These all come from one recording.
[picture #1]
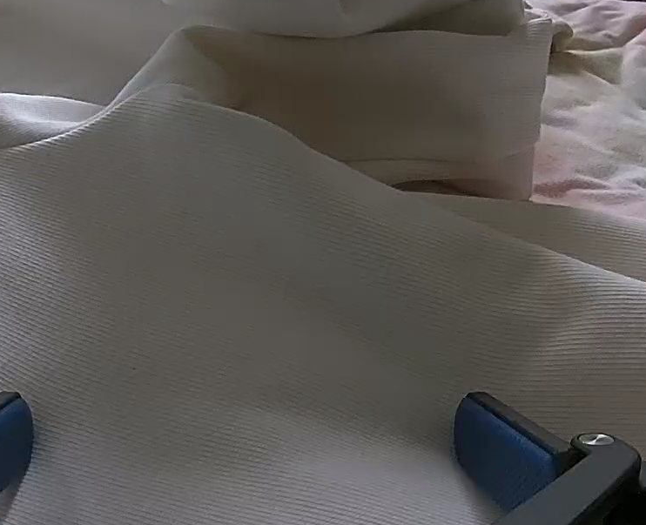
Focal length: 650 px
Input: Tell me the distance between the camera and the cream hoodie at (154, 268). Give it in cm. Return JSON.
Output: {"estimate_cm": 16.8}
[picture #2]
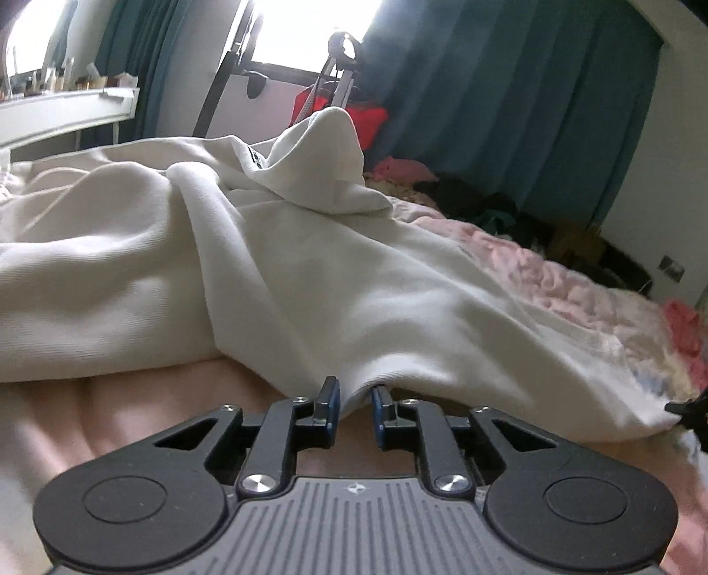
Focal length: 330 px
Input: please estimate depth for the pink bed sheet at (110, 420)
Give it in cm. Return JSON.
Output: {"estimate_cm": 11.3}
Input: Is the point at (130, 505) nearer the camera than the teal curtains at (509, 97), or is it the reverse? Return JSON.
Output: {"estimate": "point at (130, 505)"}
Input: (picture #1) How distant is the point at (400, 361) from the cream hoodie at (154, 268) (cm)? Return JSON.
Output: {"estimate_cm": 6.8}
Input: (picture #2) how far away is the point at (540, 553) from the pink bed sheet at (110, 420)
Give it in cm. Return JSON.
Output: {"estimate_cm": 16.3}
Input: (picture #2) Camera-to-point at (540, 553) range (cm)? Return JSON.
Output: {"estimate_cm": 3.7}
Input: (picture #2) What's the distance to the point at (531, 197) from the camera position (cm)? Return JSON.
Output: {"estimate_cm": 146.5}
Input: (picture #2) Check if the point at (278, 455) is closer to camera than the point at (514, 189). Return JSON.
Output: {"estimate": true}
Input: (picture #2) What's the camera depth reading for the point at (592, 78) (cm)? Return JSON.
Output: {"estimate_cm": 104.6}
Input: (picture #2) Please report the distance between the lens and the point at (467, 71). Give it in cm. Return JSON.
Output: {"estimate_cm": 116.4}
